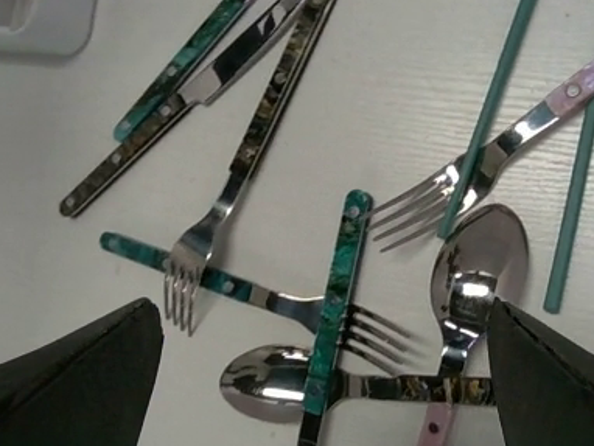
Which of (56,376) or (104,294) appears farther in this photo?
(104,294)

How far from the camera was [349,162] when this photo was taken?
1.050 feet

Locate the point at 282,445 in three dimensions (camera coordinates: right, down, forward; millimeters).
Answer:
(-8, 121, 328)

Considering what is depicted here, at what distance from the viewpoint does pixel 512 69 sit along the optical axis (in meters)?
0.283

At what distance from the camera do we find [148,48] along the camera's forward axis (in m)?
0.391

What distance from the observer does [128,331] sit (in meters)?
0.128

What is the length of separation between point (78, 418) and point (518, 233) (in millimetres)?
220

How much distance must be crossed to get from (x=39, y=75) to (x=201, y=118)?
0.473ft

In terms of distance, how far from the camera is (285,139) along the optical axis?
0.340 metres

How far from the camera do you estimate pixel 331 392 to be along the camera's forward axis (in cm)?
30.9

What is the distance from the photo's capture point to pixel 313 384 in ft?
1.001

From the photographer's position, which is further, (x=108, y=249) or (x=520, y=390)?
(x=108, y=249)

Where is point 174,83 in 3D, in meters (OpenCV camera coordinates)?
(-0.072, -0.083, 0.374)

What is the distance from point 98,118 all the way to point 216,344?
0.169m

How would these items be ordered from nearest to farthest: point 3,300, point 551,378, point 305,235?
point 551,378, point 305,235, point 3,300

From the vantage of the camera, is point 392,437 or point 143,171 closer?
point 392,437

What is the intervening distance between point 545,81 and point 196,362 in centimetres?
24.2

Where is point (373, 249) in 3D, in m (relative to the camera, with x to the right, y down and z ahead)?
(0.040, 0.014, 0.310)

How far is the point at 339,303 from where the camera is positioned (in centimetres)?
30.6

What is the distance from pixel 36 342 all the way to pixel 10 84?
183 mm

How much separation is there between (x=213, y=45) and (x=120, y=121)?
76 mm

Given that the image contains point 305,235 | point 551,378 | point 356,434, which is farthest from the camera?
point 305,235

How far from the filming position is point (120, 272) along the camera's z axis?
391 mm
